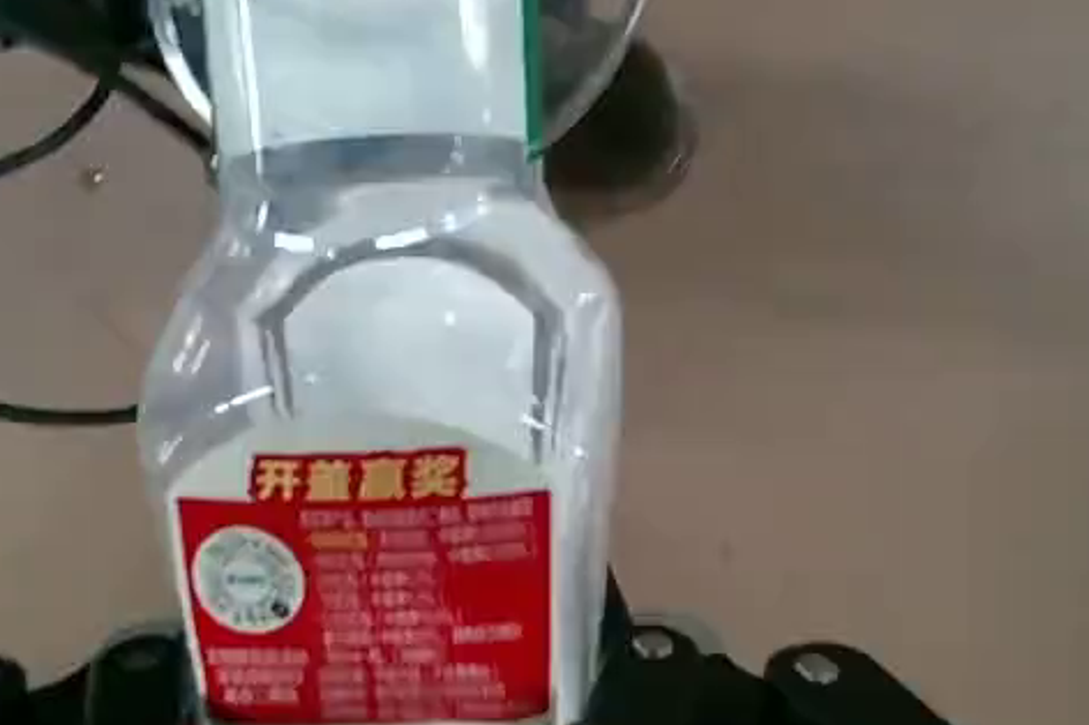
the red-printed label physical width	1.5 inches.
